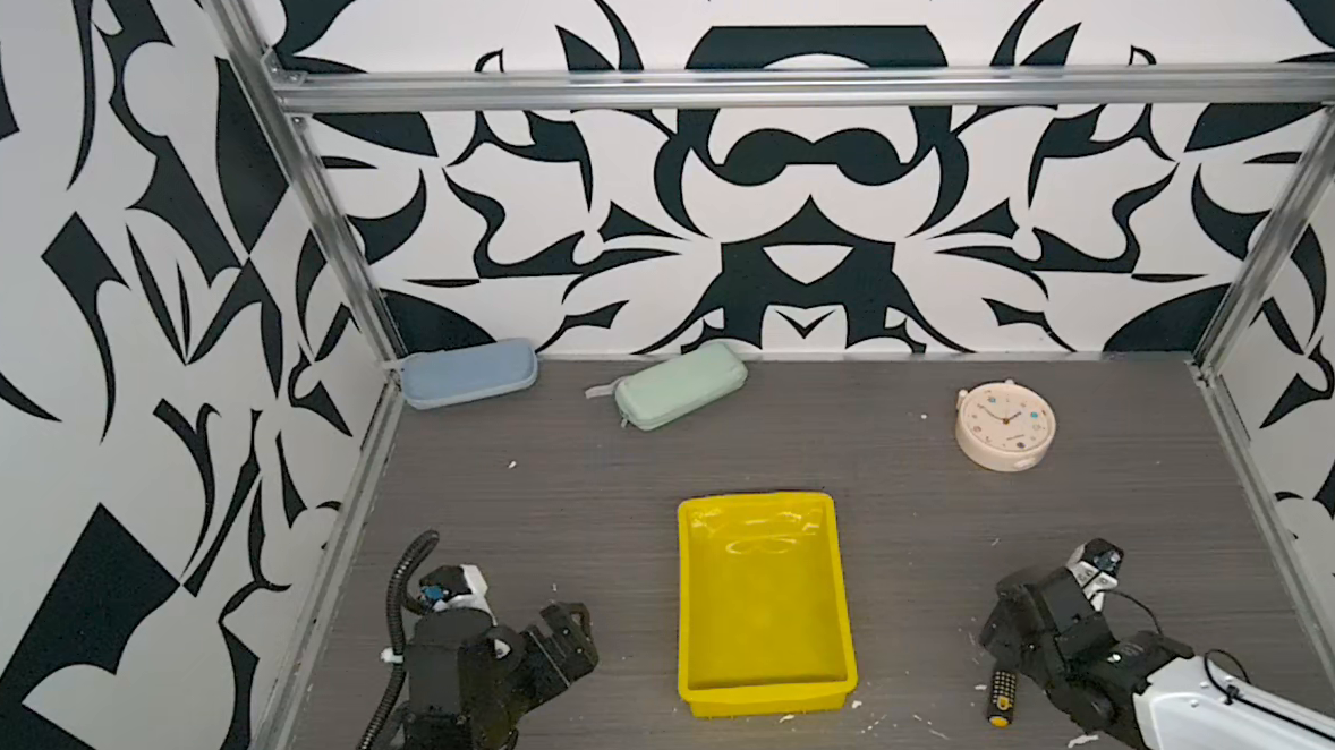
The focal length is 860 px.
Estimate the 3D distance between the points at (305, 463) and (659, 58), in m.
0.623
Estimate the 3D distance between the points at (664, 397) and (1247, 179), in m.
0.784
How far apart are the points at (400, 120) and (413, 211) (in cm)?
12.3
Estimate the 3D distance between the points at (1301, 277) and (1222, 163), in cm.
18.1
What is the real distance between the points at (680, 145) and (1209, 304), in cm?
77.5
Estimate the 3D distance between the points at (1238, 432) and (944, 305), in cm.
45.3
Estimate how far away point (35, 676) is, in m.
0.664
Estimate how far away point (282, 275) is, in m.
1.006
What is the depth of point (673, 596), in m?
0.914
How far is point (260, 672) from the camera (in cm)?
95.2
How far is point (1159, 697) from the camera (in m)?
0.595
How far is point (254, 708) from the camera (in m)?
0.942
